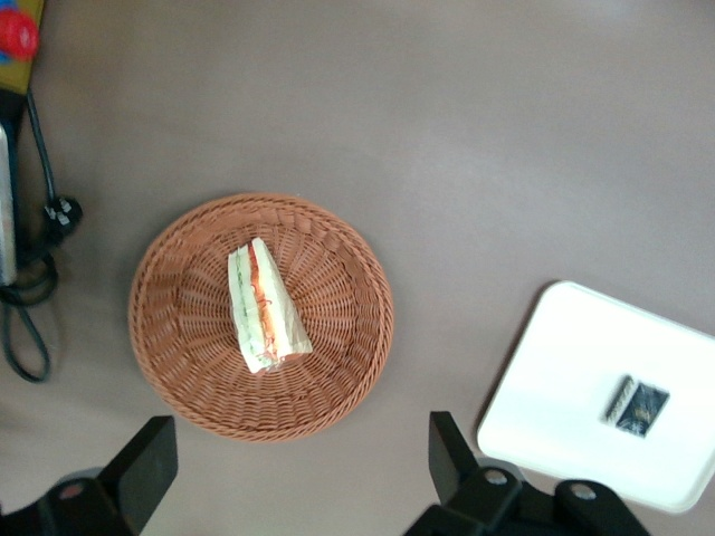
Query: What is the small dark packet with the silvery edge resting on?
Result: a white board or tray
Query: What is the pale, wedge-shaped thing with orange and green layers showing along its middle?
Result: It looks like a wrapped sandwich.
Query: What distance is the sandwich seen at <268, 307> from the camera at? Answer in centimeters. No need to be exact.
Result: Approximately 47 centimeters
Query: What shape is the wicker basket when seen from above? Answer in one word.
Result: round
